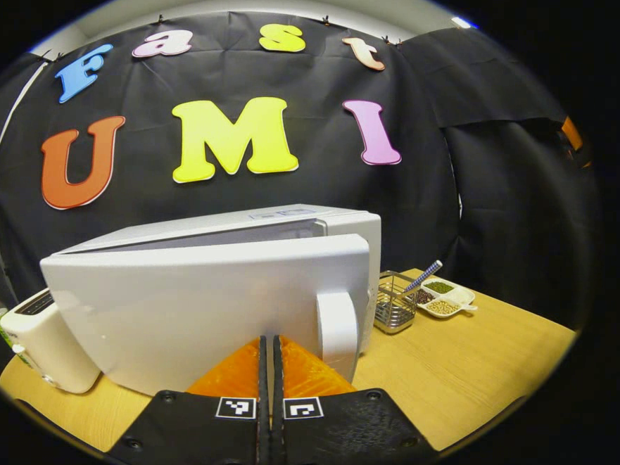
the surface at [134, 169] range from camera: 428 millimeters.
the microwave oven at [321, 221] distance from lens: 231 millimeters.
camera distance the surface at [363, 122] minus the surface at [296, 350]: 542 millimeters.
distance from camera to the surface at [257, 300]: 130 millimeters.
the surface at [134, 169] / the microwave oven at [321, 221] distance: 528 millimeters.
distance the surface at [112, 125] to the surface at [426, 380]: 928 millimeters.
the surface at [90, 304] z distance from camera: 101 millimeters.
